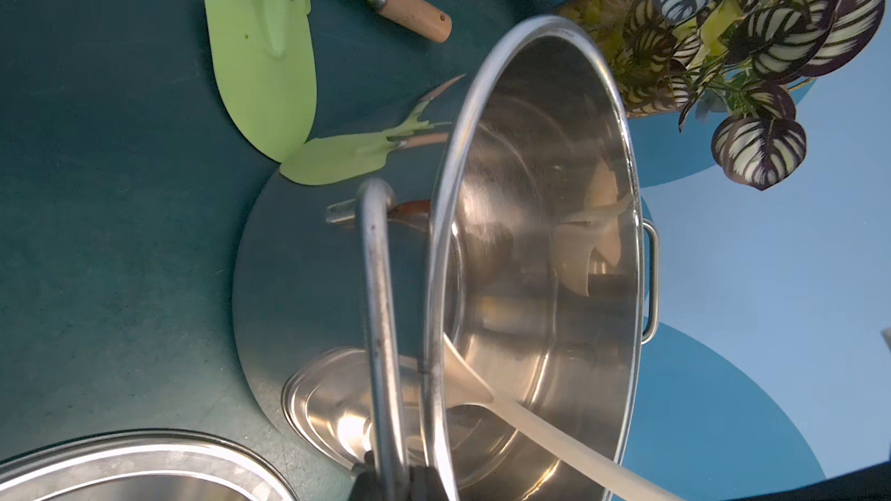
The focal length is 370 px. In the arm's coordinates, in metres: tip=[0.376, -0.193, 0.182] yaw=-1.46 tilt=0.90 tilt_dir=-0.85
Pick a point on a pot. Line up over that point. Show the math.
Pot: pixel (512, 243)
Spot straight below the gripper: (403, 458)
Gap right in the image ≈ 0.219 m
Gap up in the image ≈ 0.054 m
Image right, in the arm's axes = (cos(yaw), sin(yaw)) = (cos(-1.46), sin(-1.46)) = (0.111, -0.994)
Image up, in the arm's axes = (-sin(yaw), cos(yaw)) = (0.994, 0.111)
Move = gap right × image right + gap up × image up = 0.219 × (0.111, -0.994) + 0.054 × (0.994, 0.111) = (0.078, -0.212) m
Target = tip + move = (0.376, -0.193) + (0.078, -0.212) = (0.454, -0.405) m
Distance to move = √(0.078² + (-0.212)²) = 0.226 m
Lined up before the move (within 0.02 m)? 0.226 ≥ 0.02, so no
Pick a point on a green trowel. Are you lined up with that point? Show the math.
Green trowel: pixel (256, 22)
Spot straight below the gripper: (403, 458)
Gap right in the image ≈ 0.033 m, ignoring height (the point only appears left of the landing spot because of the viewpoint)
Gap up in the image ≈ 0.182 m
Image right, in the arm's axes = (cos(yaw), sin(yaw)) = (cos(-1.46), sin(-1.46)) = (0.111, -0.994)
Image up, in the arm's axes = (-sin(yaw), cos(yaw)) = (0.994, 0.111)
Move = gap right × image right + gap up × image up = 0.033 × (0.111, -0.994) + 0.182 × (0.994, 0.111) = (0.185, -0.013) m
Target = tip + move = (0.376, -0.193) + (0.185, -0.013) = (0.561, -0.206) m
Distance to move = √(0.185² + (-0.013)²) = 0.185 m
Lined up (within 0.02 m)? 0.185 ≥ 0.02, so no
